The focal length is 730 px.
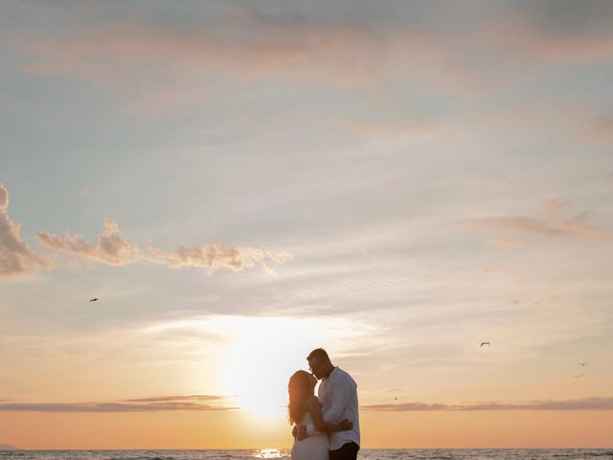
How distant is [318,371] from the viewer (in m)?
8.84

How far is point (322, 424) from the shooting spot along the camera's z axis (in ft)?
28.6

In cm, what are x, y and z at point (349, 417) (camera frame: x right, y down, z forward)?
(51, 225, 882)

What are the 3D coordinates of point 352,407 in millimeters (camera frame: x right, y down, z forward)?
(559, 2139, 8828)

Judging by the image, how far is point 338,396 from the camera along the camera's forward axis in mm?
8703

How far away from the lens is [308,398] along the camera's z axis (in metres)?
8.78

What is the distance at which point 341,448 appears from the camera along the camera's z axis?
8.76 metres

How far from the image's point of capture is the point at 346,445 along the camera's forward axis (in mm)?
8742

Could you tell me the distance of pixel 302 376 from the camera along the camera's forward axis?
8.82m

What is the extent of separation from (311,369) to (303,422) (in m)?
0.63

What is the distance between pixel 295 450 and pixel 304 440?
172 millimetres

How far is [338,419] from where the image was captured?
28.7 ft

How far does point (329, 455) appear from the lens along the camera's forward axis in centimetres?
887

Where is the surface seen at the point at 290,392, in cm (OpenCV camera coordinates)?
(-19, 195, 882)

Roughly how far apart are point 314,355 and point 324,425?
840 mm
